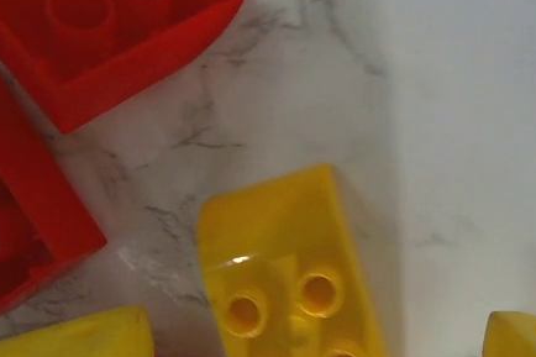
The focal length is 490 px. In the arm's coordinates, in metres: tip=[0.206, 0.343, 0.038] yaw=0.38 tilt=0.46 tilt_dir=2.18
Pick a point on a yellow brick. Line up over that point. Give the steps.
Yellow brick: pixel (293, 305)
Where the gripper would land: (321, 326)
Offset right in the picture ≈ -0.006 m
Offset up in the picture ≈ 0.004 m
Picture right, in the arm's axes = (cos(yaw), sin(yaw)) = (cos(0.38), sin(0.38)) = (0.929, 0.371)
Picture up, in the arm's axes = (-sin(yaw), cos(yaw)) = (-0.371, 0.929)
Move = offset right × picture right + offset up × picture up = -0.006 × (0.929, 0.371) + 0.004 × (-0.371, 0.929) = (-0.007, 0.001) m
Goal = tip + move = (0.206, 0.343) + (-0.007, 0.001) = (0.199, 0.344) m
Distance to move = √((-0.007)² + 0.001²) = 0.007 m
Lined up to begin with (within 0.02 m)? 0.007 < 0.02, so yes
